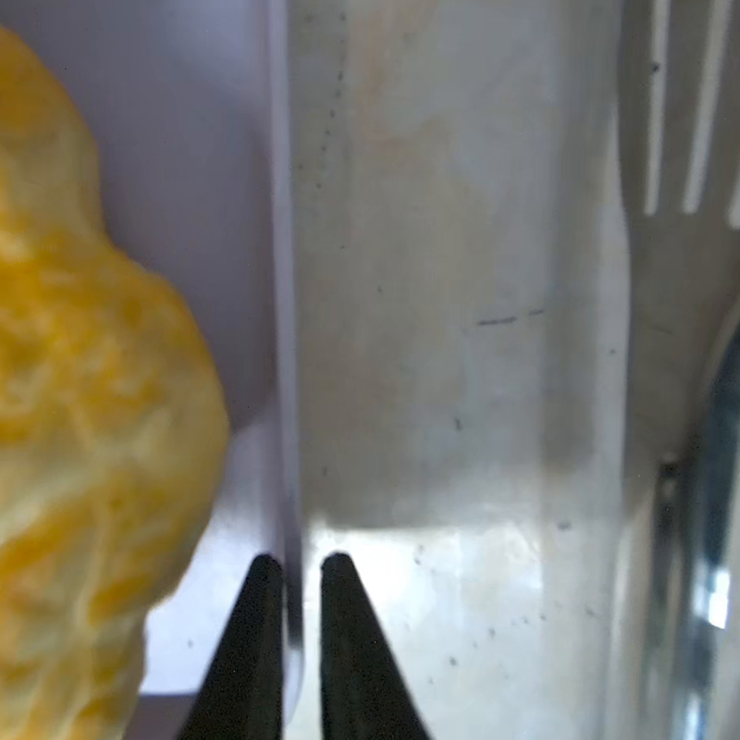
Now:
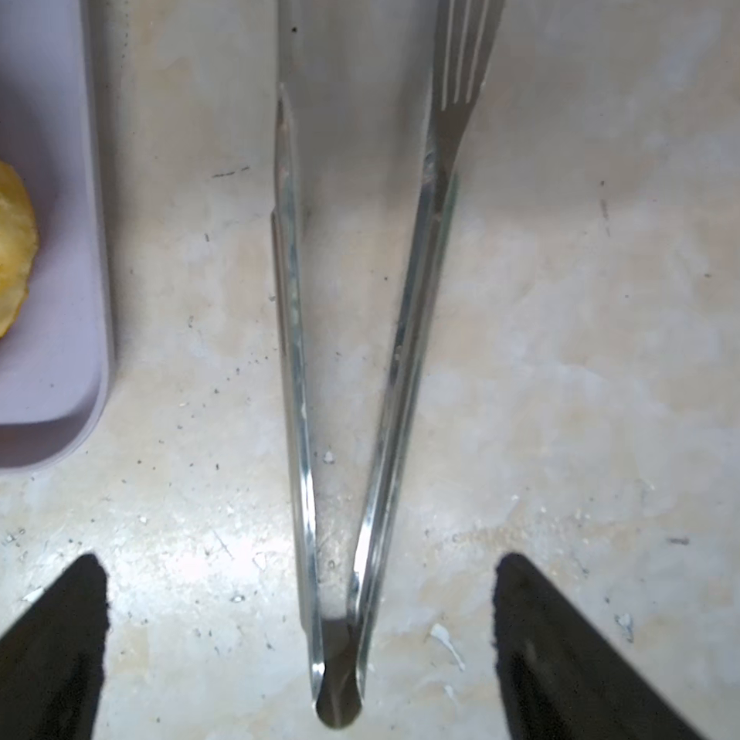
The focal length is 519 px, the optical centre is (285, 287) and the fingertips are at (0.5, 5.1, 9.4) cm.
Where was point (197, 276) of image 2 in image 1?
[436, 479]
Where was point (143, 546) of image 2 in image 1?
out of view
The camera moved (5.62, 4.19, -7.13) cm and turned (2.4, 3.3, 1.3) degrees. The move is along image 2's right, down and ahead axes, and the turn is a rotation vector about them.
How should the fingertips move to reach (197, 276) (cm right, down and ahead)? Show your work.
Same point in image 1: (436, 479)
Lens distortion: small
With the camera's turn undone = (436, 479) rotated by (-2.4, -3.3, -1.3) degrees = (411, 498)
Parallax in y = 498 - 276 = 222 px
Pixels from centre = 498 - 287 = 211 px
Depth = (focal length * move down - pixels from centre * move ahead) / parallax = (519 * 4.19 - 211 * (-7.13)) / 222 = (2174.61 - (-1504.43)) / 222 = 3679.04 / 222 = 16.6 cm
Right of the camera = (x - centre x) * depth / focal length = (197 - 285) * 16.6 / 519 = -2.8 cm
Down from the camera = (y - centre y) * depth / focal length = (276 - 287) * 16.6 / 519 = -0.4 cm
Offset = (right, down, depth) - fingertips = (-2.8, -0.4, 16.6) - (0.5, 5.1, 9.4) = (-3.3, -5.5, 7.2) cm
Between the fingers? no
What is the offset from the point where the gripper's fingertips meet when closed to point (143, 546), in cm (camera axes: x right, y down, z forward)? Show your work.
Same point in image 1: out of view, so can't triangulate
Depth by eye ≈ 18.7 cm
Right of the camera ≈ -5.2 cm
Down from the camera ≈ 8.8 cm
Offset = (right, down, depth) - fingertips = (-5.2, 8.8, 18.7) - (0.5, 5.1, 9.4) = (-5.7, 3.7, 9.3) cm
Between the fingers? no
